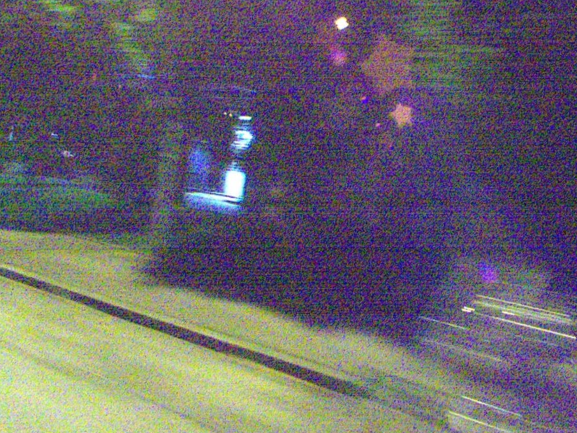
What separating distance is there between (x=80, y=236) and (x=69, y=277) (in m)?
4.13

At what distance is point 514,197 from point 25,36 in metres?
8.65

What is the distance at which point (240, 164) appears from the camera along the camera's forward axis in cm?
1021

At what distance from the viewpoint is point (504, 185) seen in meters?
8.15

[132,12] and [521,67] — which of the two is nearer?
[521,67]

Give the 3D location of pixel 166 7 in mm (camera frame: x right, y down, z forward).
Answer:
(-1743, -2959, 9745)

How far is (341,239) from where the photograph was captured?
43.0 ft

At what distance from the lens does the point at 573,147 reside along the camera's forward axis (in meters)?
6.35

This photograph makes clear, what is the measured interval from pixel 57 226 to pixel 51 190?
683 centimetres

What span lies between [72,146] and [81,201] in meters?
4.26

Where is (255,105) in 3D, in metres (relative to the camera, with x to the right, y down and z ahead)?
(-0.46, -1.62, 9.81)

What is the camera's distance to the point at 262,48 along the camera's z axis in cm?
933

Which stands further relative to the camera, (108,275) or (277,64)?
(277,64)

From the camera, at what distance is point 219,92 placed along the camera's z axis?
958cm

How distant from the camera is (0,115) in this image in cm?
1621

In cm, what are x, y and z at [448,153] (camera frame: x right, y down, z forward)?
(198, -76, 762)

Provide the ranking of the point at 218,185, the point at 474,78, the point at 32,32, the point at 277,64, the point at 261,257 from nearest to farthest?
the point at 474,78
the point at 277,64
the point at 261,257
the point at 32,32
the point at 218,185

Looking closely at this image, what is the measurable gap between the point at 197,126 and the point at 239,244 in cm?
259

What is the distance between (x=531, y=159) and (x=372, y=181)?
14.5 meters

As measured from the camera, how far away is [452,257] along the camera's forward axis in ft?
38.5

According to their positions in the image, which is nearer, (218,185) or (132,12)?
(132,12)

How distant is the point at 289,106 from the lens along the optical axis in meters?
9.48

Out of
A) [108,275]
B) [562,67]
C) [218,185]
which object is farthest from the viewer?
[218,185]
